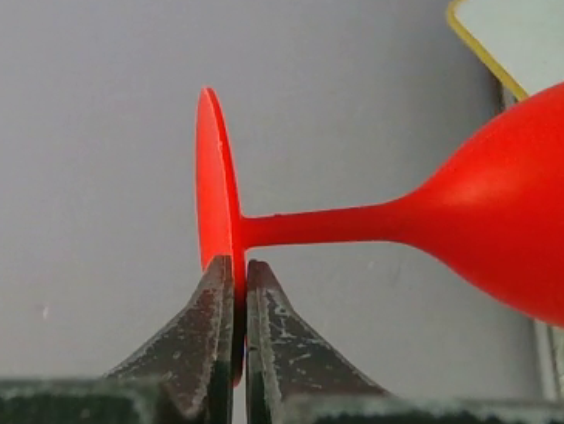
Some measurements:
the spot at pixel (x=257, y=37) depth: 17.2in
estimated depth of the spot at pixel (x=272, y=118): 16.9in
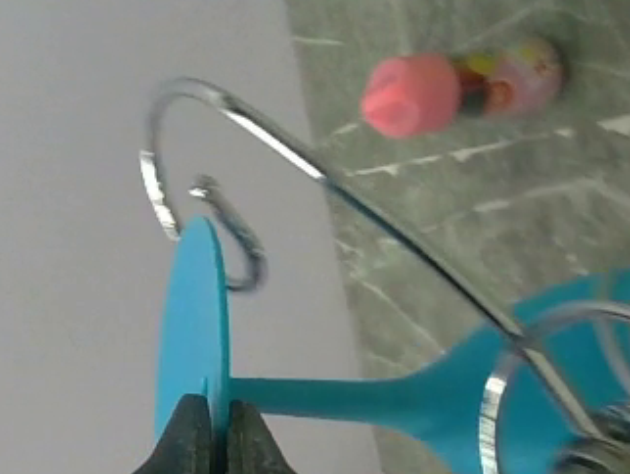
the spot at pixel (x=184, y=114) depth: 24.5in
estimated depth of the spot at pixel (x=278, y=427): 25.9in
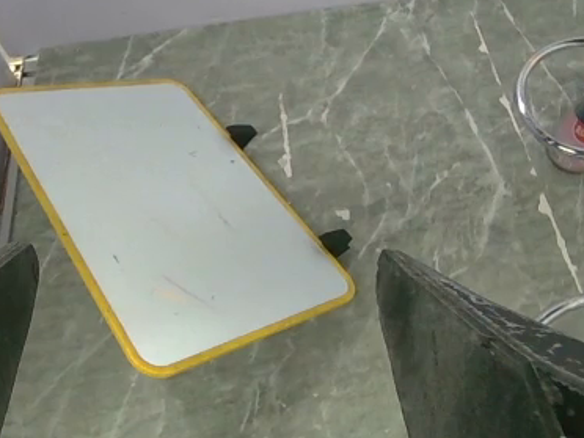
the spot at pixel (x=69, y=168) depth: 18.5in
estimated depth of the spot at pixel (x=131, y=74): 26.5in
